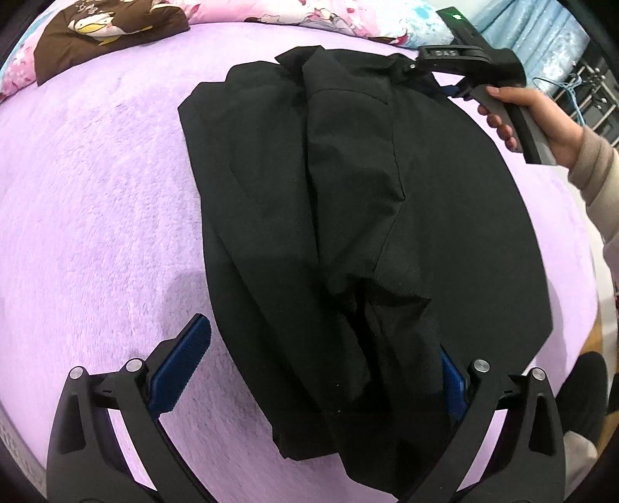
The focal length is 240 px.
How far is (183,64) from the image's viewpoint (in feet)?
0.860

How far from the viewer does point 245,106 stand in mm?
152

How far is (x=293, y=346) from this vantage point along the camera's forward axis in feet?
0.334

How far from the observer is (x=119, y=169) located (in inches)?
6.75

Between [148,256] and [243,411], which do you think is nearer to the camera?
[243,411]

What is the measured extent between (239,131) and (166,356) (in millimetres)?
142

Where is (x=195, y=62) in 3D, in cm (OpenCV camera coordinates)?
(-18.1, -31.0, 26.8)

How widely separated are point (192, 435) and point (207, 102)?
0.243m

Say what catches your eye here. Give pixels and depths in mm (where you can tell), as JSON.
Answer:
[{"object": "brown printed cloth", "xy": [104, 30]}, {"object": "purple bed cover", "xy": [96, 193]}, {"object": "large black garment", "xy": [348, 201], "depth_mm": 118}]

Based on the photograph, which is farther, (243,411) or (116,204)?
(116,204)

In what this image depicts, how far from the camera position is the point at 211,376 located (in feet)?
0.401

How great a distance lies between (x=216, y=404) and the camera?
0.116 m

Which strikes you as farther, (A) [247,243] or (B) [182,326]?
(B) [182,326]

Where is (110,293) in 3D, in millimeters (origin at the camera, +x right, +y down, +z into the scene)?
(-144, 30, 131)

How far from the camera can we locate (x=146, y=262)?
14.8 centimetres

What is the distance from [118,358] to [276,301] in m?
0.127

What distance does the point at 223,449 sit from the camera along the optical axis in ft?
0.340

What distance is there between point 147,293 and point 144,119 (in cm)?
21.2
